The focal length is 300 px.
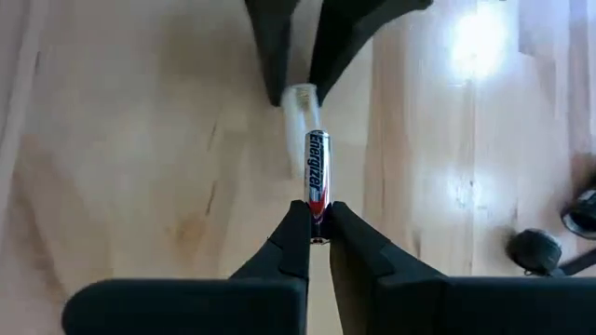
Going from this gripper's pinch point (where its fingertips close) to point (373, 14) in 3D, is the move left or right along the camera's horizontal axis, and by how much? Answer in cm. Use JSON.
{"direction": "right", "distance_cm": 2.5}

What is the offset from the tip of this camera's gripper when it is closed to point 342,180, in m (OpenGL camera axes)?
(0.018, 0.010, -0.081)

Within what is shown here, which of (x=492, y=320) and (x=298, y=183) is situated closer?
(x=492, y=320)

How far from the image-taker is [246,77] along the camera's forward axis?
17.7 cm

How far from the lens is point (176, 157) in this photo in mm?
161

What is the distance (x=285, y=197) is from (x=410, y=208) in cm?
8.8

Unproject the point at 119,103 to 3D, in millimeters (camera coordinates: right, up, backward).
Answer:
(-91, 33, -155)

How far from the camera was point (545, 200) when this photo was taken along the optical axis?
9.62 inches

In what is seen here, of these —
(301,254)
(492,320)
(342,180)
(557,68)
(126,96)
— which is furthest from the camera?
(557,68)

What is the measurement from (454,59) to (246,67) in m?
0.159

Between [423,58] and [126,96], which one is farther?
[423,58]

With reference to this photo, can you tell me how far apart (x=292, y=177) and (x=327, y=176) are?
7.0cm

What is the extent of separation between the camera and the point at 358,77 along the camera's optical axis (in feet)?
0.657

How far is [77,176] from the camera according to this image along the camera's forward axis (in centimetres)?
14.7

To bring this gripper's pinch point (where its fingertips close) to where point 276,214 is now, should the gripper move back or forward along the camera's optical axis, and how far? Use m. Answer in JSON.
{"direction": "forward", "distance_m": 0.066}

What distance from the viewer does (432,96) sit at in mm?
218

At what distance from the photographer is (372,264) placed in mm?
64

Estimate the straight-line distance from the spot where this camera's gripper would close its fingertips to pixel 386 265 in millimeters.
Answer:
47

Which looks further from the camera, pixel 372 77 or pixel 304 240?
pixel 372 77

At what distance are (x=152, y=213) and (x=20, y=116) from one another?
2.95 inches

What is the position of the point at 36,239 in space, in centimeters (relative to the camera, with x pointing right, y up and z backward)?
(-12.1, -3.3, -14.0)

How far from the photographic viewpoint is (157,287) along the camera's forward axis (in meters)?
0.035

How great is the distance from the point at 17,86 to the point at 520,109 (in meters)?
0.331

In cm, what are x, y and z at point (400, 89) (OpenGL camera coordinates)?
(7.3, 5.4, -21.0)

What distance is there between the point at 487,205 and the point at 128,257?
24.0 centimetres

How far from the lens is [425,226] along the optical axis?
206mm

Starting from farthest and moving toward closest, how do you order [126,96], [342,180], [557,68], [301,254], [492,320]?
[557,68], [342,180], [126,96], [301,254], [492,320]
